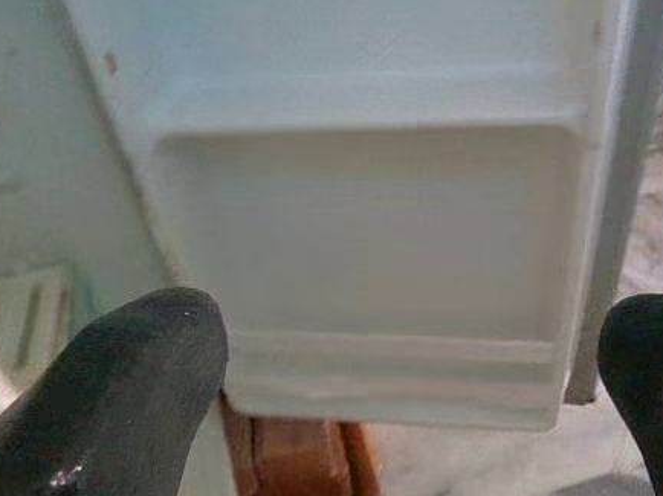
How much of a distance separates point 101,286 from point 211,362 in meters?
0.569

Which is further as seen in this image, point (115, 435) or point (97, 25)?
point (97, 25)

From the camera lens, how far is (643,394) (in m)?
0.089

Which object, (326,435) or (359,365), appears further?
(326,435)

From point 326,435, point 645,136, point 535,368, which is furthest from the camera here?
point 326,435

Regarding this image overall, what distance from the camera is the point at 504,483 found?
0.888m

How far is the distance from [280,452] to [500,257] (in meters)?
0.411

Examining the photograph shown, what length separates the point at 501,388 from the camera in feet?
1.905

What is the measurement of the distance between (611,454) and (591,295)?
491 mm

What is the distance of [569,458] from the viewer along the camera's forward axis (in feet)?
2.964

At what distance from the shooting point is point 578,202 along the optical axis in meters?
0.455

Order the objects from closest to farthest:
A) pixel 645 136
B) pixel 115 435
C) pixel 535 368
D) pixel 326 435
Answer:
1. pixel 115 435
2. pixel 645 136
3. pixel 535 368
4. pixel 326 435

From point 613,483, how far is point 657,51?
68.6cm

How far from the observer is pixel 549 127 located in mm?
426

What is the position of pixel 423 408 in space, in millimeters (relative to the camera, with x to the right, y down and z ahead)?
(93, 162, 613)

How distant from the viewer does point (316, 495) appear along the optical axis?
81.1 cm

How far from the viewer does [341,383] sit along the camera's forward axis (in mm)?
635

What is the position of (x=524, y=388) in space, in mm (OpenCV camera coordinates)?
(183, 133, 573)

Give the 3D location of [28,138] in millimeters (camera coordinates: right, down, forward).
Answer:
(-247, -89, 532)

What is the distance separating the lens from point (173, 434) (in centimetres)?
8.5

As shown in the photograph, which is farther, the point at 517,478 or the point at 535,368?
the point at 517,478

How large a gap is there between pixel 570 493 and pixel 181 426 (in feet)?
3.015

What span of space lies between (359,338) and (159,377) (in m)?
0.523
